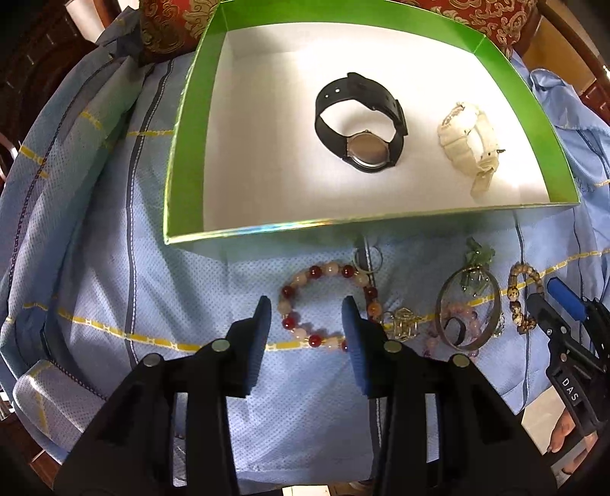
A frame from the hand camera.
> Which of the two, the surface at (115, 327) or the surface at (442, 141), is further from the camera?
surface at (442, 141)
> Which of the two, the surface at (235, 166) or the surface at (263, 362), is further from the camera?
surface at (235, 166)
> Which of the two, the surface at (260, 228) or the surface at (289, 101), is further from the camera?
surface at (289, 101)
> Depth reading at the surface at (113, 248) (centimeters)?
13.4
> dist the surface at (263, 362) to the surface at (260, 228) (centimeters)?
9.7
